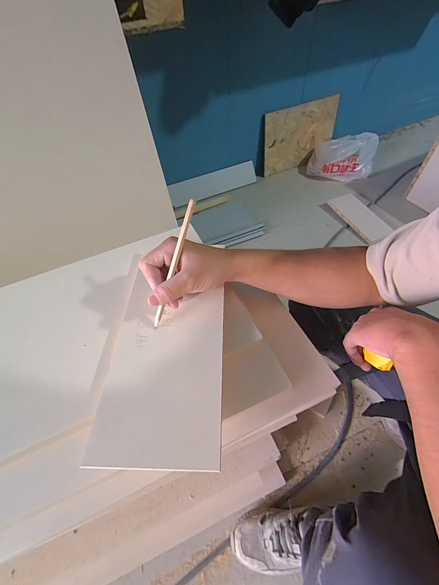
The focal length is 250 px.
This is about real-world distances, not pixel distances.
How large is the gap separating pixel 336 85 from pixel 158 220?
1.143m

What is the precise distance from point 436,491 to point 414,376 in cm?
8.9

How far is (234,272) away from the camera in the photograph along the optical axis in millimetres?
320

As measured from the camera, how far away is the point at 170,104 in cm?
103.0

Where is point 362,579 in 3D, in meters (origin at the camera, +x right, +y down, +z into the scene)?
(0.113, 0.227, 0.199)

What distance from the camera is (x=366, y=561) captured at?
206 millimetres

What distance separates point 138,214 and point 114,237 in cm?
14.9

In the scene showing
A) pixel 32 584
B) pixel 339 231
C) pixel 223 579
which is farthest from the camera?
pixel 339 231

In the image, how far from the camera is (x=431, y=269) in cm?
28.9

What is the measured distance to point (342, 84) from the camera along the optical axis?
1285 millimetres

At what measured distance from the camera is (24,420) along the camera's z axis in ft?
0.947

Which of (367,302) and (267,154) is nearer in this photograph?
(367,302)

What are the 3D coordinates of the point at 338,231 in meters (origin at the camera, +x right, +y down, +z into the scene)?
(0.542, -0.278, 1.146)

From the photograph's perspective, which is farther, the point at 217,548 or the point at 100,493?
the point at 217,548

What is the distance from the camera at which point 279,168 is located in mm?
1462

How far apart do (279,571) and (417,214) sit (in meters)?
1.395

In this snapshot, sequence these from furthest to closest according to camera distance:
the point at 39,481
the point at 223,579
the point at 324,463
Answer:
the point at 324,463 > the point at 223,579 > the point at 39,481

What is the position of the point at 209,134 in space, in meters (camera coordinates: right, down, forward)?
(-0.047, -0.777, 1.241)

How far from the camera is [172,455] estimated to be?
0.242 metres

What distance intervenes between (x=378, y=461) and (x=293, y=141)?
1.470 m

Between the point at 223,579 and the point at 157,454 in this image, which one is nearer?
the point at 157,454

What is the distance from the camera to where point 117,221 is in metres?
1.037

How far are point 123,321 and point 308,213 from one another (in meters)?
1.145
